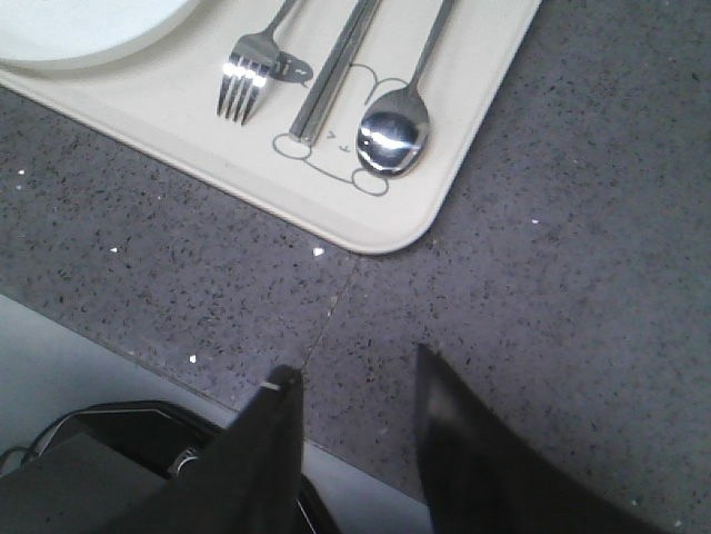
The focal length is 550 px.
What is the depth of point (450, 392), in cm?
9.7
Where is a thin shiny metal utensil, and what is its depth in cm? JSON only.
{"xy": [250, 63], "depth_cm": 29.5}
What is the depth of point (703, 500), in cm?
24.4
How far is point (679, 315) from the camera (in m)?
0.270
